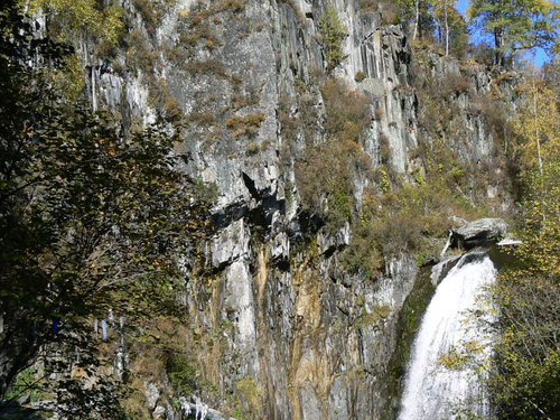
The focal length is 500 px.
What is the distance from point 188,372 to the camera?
12837mm

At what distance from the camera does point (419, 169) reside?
85.1ft

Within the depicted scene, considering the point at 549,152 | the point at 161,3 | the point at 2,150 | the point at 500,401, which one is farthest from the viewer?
the point at 549,152

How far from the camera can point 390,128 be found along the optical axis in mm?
25748

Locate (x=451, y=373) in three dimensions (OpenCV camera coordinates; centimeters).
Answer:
(573, 544, 1650)

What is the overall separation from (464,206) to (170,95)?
50.2 feet

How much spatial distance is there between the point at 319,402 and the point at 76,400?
15110 millimetres

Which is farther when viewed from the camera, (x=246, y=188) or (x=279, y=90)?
(x=279, y=90)

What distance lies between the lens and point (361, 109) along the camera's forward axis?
24408 millimetres

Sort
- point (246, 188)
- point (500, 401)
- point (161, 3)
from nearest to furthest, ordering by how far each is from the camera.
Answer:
point (500, 401), point (246, 188), point (161, 3)

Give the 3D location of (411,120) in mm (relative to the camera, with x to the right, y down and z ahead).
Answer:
(7194, -4894, 26972)

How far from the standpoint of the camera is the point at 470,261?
1856 centimetres

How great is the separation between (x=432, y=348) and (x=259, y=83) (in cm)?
1184

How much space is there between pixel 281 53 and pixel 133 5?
612cm

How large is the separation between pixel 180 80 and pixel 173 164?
15.0 meters

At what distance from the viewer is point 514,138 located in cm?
2812

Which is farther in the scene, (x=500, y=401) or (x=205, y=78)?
(x=205, y=78)

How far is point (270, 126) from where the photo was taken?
18.7 meters

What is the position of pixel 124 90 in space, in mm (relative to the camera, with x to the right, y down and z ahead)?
(-5274, -4101, 17499)

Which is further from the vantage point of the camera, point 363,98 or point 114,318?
point 363,98

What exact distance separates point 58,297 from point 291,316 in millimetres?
15199

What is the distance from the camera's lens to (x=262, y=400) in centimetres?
1615

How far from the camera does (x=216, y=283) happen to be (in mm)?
16542
